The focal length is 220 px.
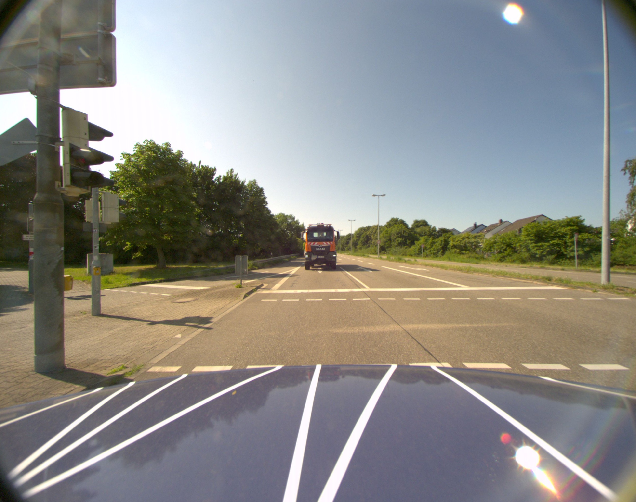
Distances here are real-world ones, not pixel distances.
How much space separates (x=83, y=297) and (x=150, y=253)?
788 inches

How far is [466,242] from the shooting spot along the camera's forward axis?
39.1 meters

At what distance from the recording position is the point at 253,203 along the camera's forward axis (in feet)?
98.6

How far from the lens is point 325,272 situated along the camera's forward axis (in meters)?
15.8

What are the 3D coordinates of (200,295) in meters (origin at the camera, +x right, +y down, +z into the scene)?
(-4.32, 1.54, 8.14)

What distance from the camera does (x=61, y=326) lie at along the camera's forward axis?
533cm

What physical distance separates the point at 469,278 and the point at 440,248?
35.2 m

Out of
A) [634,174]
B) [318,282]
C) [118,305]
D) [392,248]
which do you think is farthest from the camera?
[392,248]

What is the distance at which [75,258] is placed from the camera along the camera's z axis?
80.5 ft

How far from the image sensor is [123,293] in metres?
9.66

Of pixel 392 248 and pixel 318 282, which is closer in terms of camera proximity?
pixel 318 282

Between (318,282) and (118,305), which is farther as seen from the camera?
(318,282)

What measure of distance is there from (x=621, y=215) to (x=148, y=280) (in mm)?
45613

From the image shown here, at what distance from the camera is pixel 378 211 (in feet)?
117

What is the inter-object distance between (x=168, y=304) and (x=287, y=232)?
46.3m

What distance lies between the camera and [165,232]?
15.5 meters

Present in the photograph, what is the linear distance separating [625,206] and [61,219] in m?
61.4

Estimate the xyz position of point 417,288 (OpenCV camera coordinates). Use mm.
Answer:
(3970, 1412, 9032)

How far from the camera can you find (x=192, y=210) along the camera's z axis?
1761 centimetres

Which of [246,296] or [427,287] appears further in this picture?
[427,287]

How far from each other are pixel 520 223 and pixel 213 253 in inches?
3091

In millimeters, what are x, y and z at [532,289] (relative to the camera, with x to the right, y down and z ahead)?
(8045, 1342, 8419)

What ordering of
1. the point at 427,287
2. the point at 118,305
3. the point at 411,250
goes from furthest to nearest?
the point at 411,250 → the point at 427,287 → the point at 118,305
